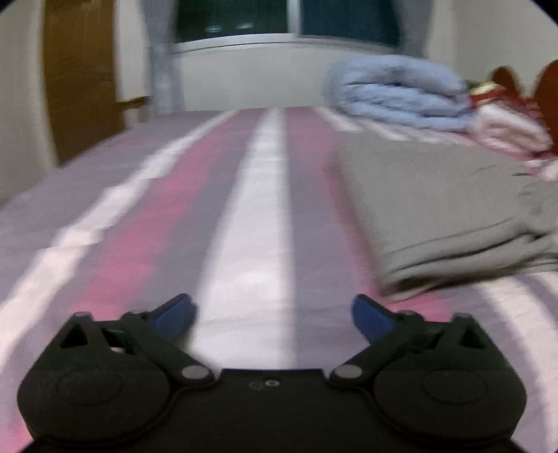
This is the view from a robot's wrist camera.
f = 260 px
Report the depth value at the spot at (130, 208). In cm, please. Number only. 27.8
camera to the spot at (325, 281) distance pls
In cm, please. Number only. 16.8
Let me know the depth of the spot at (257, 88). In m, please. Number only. 1.472
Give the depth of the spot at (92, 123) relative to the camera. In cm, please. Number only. 140.5
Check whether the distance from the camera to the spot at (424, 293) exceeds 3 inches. Yes
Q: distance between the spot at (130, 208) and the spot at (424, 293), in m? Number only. 0.310
